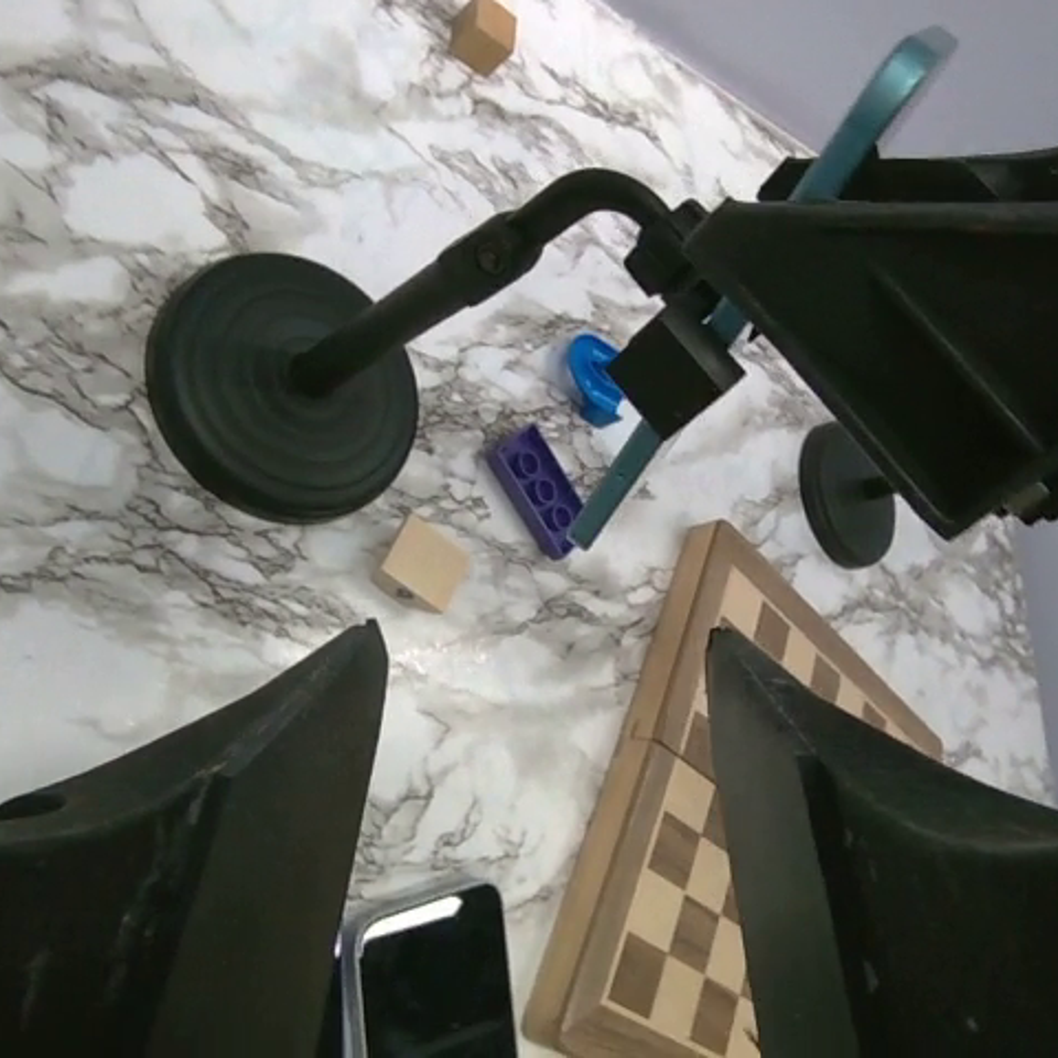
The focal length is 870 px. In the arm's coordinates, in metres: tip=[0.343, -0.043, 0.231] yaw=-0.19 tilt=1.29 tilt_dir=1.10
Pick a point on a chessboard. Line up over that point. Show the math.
Chessboard: pixel (642, 975)
Going straight down, the gripper lands at: (139, 726)
Error right in the picture ≈ 0.229 m
Error up in the picture ≈ -0.104 m
Picture right, in the arm's axes = (cos(yaw), sin(yaw)) = (cos(-0.19), sin(-0.19)) = (0.982, -0.189)
Picture up, in the arm's axes = (-sin(yaw), cos(yaw)) = (0.189, 0.982)
Move = error right × picture right + error up × picture up = 0.229 × (0.982, -0.189) + (-0.104) × (0.189, 0.982) = (0.205, -0.145) m
Target = tip + move = (0.343, -0.043) + (0.205, -0.145) = (0.548, -0.188) m
Distance to move = √(0.205² + (-0.145)²) = 0.251 m
Already lined up (within 0.02 m)? 0.251 ≥ 0.02, so no
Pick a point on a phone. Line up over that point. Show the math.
Phone: pixel (422, 959)
Going straight down, the gripper lands at: (139, 726)
Error right in the picture ≈ 0.115 m
Error up in the picture ≈ -0.086 m
Picture right, in the arm's axes = (cos(yaw), sin(yaw)) = (cos(-0.19), sin(-0.19)) = (0.982, -0.189)
Picture up, in the arm's axes = (-sin(yaw), cos(yaw)) = (0.189, 0.982)
Move = error right × picture right + error up × picture up = 0.115 × (0.982, -0.189) + (-0.086) × (0.189, 0.982) = (0.097, -0.106) m
Target = tip + move = (0.343, -0.043) + (0.097, -0.106) = (0.440, -0.149) m
Distance to move = √(0.097² + (-0.106)²) = 0.144 m
Already lined up (within 0.02 m)? 0.144 ≥ 0.02, so no
